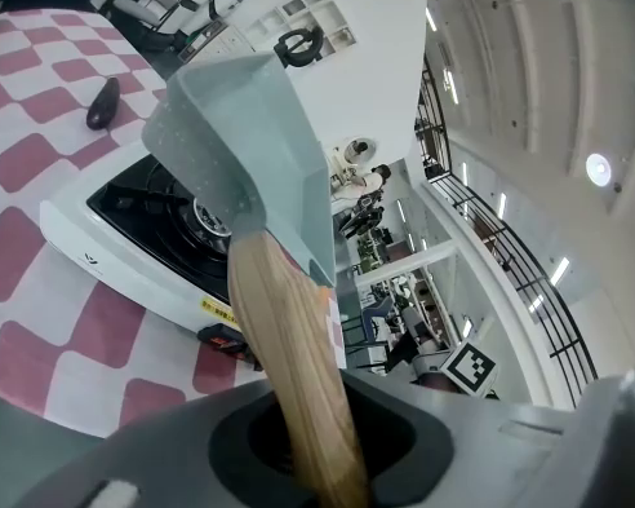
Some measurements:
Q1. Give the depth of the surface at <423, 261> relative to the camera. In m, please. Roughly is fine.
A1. Approximately 3.83 m.

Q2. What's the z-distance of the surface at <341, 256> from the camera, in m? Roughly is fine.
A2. I'd say 4.53 m.

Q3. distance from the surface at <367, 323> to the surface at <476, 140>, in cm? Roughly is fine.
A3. ~773 cm

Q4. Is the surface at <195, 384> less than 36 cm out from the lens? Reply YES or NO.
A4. YES

